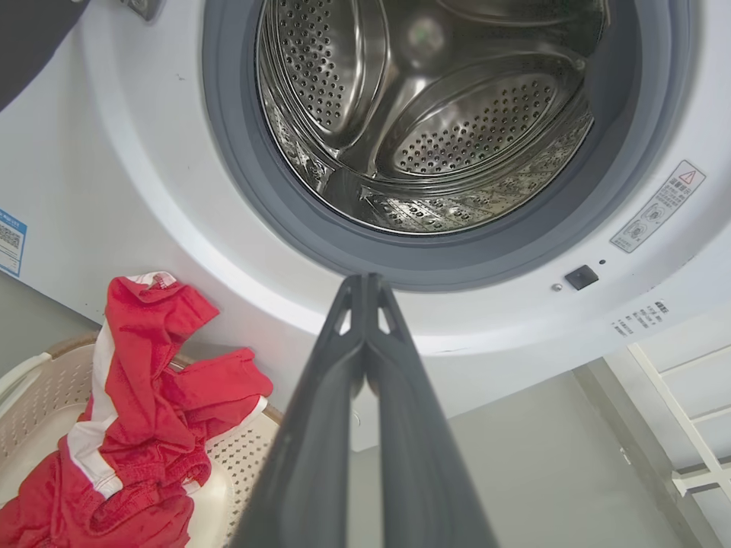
At what distance from the camera does the point at (233, 364) appear in mm? Roughly is fine. Format: JSON

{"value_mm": 431}

For this image, determine the depth of the point at (532, 62). Answer in mm. Roughly is fine. Format: JSON

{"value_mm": 574}

Which has the lower depth value, the point at (357, 78) or the point at (383, 251)? Format: JSON

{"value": "point at (383, 251)"}

What margin of depth does the point at (569, 394) have over the point at (719, 53) in mm? Roughly is fine. Format: JSON

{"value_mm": 1100}

camera to the point at (604, 254) distance pls
Answer in mm. Roughly is fine. Format: JSON

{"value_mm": 326}

How long would a straight line from the point at (569, 394) to the point at (532, 62) be in mm? Roughly is fine. Format: JSON

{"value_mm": 1162}

Kindly provide the distance between the point at (719, 53) and the point at (604, 254). Answer in mm. Roughly is fine. Format: JSON

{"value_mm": 165}

